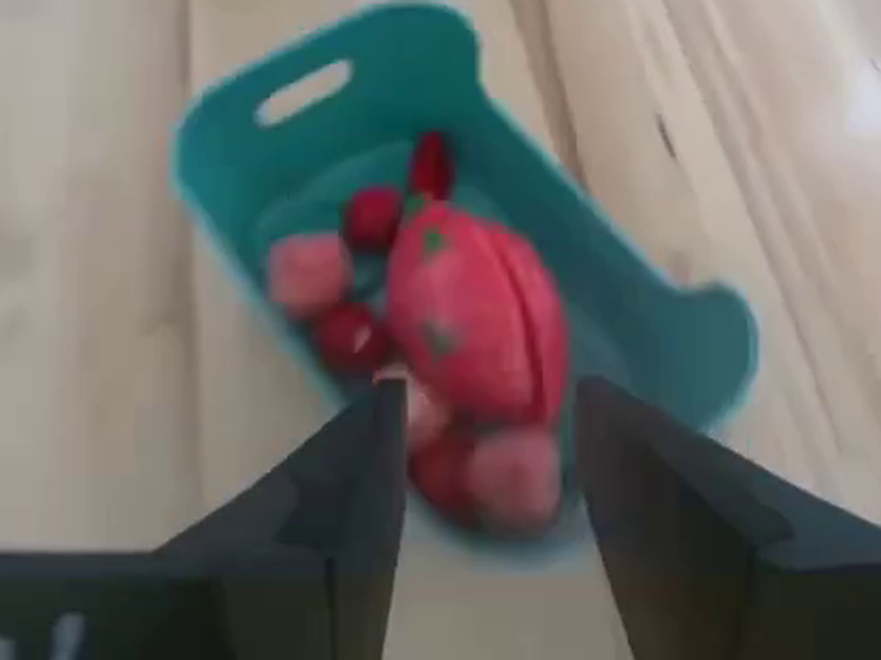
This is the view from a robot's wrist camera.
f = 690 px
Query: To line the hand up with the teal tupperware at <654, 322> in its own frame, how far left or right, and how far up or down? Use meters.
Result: It's 0.054m right and 0.026m down in the gripper's frame.
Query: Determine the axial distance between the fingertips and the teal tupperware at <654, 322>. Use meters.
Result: I'd say 0.090m.
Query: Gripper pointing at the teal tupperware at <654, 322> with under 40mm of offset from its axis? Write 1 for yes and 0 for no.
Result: 0
